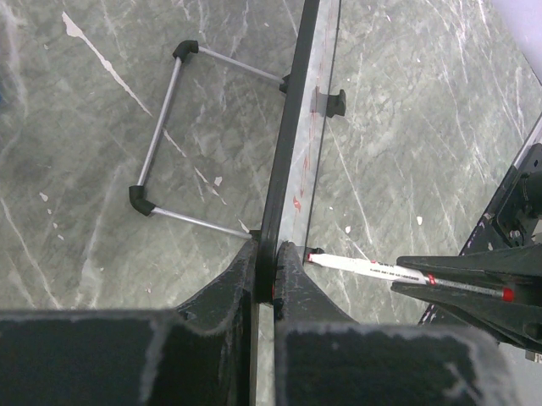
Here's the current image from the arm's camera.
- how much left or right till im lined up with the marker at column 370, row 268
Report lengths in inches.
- right 2 in
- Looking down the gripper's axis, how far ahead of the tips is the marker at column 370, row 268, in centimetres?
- around 3 cm
